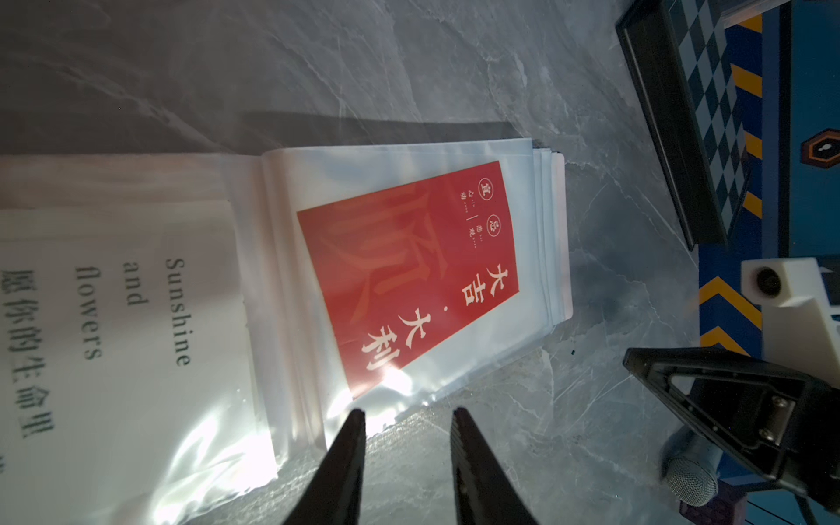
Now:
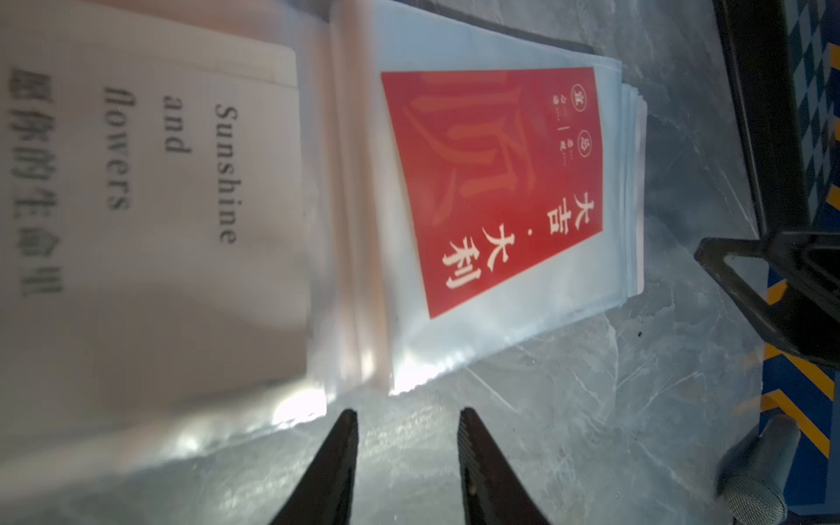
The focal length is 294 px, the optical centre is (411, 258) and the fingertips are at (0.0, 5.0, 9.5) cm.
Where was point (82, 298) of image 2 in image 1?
[70, 430]
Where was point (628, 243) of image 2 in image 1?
[552, 283]
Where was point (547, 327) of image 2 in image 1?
[476, 368]
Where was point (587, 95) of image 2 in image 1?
[494, 185]
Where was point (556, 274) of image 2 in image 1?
[477, 332]
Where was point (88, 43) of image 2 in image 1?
[60, 238]
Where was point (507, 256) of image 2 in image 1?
[425, 333]
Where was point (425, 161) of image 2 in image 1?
[340, 274]
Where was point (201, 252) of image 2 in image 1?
[163, 377]
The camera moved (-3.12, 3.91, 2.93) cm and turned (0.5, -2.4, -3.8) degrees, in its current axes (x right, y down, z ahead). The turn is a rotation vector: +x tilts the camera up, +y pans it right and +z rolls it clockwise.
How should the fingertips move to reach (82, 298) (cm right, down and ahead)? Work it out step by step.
Match in image 1: (70, 430)
Lens distortion: small, but non-square pixels can throw off triangulation
Estimated depth ≈ 7.7 cm
Right of the camera = (x - centre x) * depth / focal length = (82 - 411) * 7.7 / 294 = -8.6 cm
Down from the camera = (y - centre y) * depth / focal length = (298 - 258) * 7.7 / 294 = 1.0 cm
From the fingertips = (right, down, depth) - fingertips = (-8.6, 1.0, 7.7) - (0.0, 5.0, 9.5) = (-8.6, -4.0, -1.8) cm
Between the fingers? no
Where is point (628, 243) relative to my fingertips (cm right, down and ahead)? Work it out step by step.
Match in image 1: (552, 283)
Lens distortion: small
Without the rotation = (552, 283) rotated by (-0.5, 2.4, 3.8) degrees = (565, 296)
Disparity in x = 565 - 628 = -63 px
Pixels from centre = 565 - 411 = 154 px
Depth = (focal length * move right - pixels from centre * move ahead) / disparity = (294 * (-3.12) - 154 * 2.93) / (-63) = (-917.28 - 451.22) / (-63) = -1368.5 / (-63) = 21.7 cm
Right of the camera = (x - centre x) * depth / focal length = (628 - 411) * 21.7 / 294 = 16.0 cm
Down from the camera = (y - centre y) * depth / focal length = (243 - 258) * 21.7 / 294 = -1.1 cm
From the fingertips = (right, down, depth) - fingertips = (16.0, -1.1, 21.7) - (0.0, 5.0, 9.5) = (16.0, -6.1, 12.2) cm
Between the fingers? no
